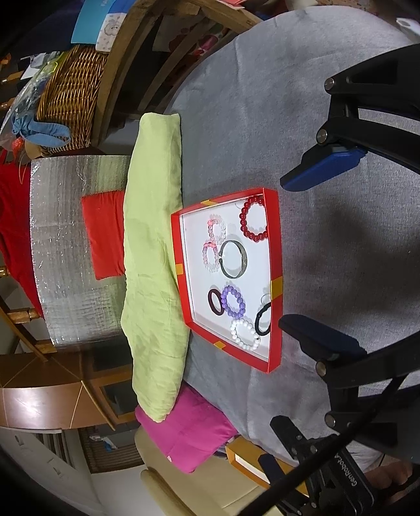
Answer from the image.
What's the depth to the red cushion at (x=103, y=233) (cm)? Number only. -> 77.9
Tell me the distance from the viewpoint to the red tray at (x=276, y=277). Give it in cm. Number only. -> 24.5
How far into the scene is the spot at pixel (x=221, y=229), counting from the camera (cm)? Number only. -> 33.7
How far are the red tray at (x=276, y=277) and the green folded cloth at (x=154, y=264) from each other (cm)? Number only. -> 31.7
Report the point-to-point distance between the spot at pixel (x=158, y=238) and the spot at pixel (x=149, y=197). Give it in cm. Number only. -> 10.6
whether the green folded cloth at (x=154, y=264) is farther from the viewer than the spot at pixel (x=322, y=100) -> Yes.
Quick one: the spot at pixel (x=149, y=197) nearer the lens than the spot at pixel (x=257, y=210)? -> No.
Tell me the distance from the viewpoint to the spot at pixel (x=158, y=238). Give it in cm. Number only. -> 45.5
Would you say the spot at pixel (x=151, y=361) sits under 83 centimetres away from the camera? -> Yes.
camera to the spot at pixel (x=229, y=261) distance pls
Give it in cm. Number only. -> 33.1
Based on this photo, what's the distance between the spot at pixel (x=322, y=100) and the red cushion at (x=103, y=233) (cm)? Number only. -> 92.1
